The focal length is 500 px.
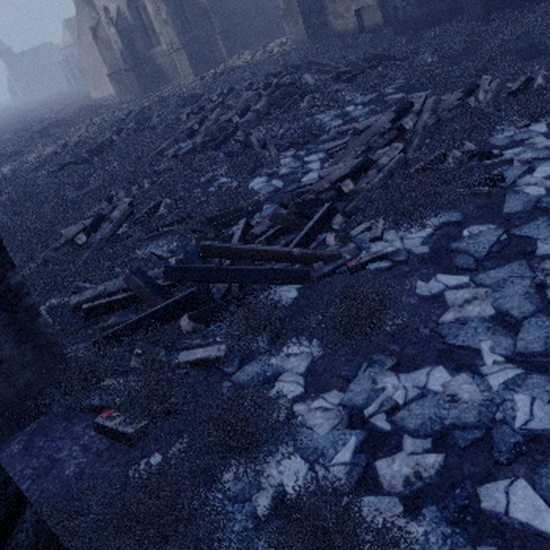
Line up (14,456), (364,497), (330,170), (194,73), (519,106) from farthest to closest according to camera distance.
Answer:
(194,73) > (519,106) > (330,170) > (14,456) > (364,497)

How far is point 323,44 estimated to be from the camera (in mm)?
23478

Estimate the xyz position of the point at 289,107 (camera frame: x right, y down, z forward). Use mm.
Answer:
(397, -4917, 14228)

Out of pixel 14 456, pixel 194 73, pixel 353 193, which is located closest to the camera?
pixel 14 456

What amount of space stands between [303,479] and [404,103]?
766cm

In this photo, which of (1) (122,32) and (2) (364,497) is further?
(1) (122,32)

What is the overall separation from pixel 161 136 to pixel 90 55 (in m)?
33.8

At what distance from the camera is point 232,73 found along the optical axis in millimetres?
25845

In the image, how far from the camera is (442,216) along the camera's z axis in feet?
22.8

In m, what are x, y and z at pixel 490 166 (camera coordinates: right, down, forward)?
(3.16, -1.66, 7.60)

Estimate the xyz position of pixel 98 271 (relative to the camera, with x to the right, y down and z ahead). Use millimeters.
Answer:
(-3038, -88, 8478)

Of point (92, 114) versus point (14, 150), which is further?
point (92, 114)

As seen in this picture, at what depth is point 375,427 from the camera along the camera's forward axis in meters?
4.55

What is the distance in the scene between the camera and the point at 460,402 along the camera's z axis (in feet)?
14.5

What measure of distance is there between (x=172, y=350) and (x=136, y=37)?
28.9 m

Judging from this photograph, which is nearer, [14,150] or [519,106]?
[519,106]

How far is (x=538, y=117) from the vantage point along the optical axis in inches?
341

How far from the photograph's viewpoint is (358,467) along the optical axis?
4.25m

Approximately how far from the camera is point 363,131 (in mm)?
9967

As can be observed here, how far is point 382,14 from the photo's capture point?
70.1 feet

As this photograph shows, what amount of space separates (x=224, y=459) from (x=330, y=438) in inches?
36.1

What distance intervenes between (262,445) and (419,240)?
11.2 feet

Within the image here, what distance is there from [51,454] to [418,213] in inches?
214
